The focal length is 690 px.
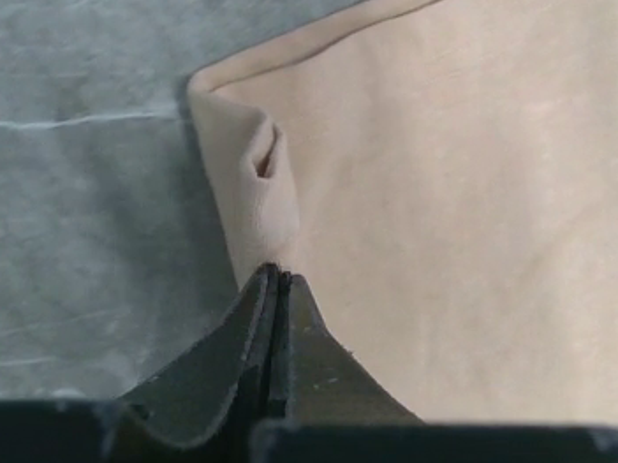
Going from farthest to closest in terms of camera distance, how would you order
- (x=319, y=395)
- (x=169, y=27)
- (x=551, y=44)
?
1. (x=551, y=44)
2. (x=169, y=27)
3. (x=319, y=395)

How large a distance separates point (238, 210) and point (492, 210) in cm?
8.8

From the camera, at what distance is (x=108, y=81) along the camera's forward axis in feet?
0.56

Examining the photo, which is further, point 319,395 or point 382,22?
point 382,22

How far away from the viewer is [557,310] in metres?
0.26

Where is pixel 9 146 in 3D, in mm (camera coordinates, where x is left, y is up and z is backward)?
(73, 21, -167)

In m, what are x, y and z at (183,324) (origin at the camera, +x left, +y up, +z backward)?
(0.036, -0.027, -0.203)

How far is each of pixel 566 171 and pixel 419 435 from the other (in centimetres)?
21.7

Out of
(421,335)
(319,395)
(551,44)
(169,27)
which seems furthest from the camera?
(421,335)

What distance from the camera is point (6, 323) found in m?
0.18

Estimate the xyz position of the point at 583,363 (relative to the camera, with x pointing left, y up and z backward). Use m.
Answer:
(-0.108, -0.052, -0.272)

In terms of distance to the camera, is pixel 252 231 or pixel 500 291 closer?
pixel 252 231

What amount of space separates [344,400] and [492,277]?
0.17m

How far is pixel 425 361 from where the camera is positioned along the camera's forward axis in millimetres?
241

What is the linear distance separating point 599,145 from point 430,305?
0.08m

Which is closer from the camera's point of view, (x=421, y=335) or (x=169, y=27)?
(x=169, y=27)

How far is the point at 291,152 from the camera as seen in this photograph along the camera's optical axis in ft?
0.64

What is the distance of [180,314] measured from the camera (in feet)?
0.66

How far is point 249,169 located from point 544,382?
157 mm

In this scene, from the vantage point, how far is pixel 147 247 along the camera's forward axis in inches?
7.46

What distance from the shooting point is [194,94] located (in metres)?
0.18

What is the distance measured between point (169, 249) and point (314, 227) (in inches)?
1.69

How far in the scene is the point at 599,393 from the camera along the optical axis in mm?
282
